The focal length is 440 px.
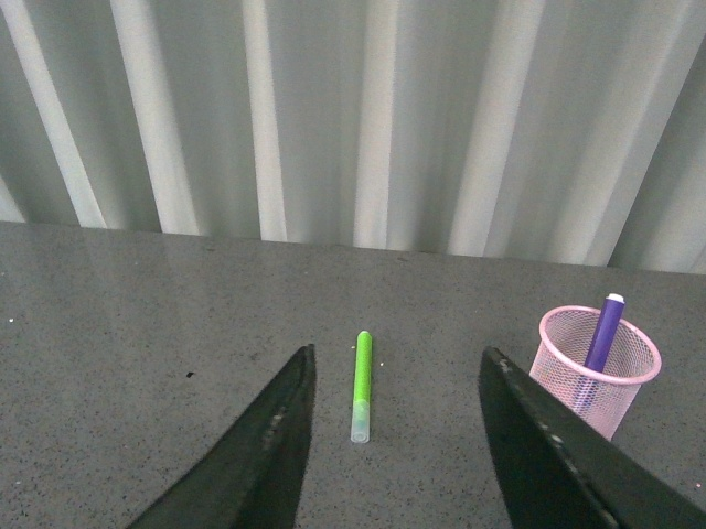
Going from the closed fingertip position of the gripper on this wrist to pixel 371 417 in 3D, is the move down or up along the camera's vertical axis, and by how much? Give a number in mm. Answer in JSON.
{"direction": "down", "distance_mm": 112}

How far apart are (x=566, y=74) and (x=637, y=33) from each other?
8.0 cm

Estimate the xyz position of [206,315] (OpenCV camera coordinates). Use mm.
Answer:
(-172, 53, 516)

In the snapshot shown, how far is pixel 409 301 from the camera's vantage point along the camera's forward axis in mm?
561

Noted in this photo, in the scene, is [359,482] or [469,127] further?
[469,127]

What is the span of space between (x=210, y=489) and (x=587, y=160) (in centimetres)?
66.7

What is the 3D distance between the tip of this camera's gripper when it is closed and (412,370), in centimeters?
36.6

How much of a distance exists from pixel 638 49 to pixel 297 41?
404 mm

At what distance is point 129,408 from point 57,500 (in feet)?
0.29

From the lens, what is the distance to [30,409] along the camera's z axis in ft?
1.29

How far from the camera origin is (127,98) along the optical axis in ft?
1.99

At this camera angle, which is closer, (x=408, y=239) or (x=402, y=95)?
(x=402, y=95)

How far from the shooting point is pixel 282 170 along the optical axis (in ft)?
1.98

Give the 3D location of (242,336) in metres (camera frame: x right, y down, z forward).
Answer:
(-0.123, 0.073, 0.487)

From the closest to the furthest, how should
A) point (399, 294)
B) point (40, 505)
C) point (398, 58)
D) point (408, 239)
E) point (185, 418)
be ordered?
point (40, 505), point (185, 418), point (398, 58), point (399, 294), point (408, 239)

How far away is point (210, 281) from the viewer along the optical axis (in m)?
0.58

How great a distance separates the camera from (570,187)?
0.63m

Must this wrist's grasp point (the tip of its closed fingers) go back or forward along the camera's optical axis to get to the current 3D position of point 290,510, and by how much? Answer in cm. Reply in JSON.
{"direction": "back", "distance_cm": 2.0}

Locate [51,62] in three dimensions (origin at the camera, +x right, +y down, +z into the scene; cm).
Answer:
(-38.0, -26.3, 54.9)

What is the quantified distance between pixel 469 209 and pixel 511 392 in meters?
0.58

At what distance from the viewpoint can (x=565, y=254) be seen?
2.206 feet

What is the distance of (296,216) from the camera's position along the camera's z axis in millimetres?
658

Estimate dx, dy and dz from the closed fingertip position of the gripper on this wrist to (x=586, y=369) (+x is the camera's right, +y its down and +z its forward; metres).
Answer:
(0.168, 0.054, 0.230)

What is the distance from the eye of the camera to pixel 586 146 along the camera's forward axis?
0.60m

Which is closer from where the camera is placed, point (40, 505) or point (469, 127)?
point (40, 505)

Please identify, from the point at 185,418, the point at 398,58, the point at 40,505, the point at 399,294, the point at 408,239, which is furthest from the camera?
the point at 408,239

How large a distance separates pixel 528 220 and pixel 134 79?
58.4 cm
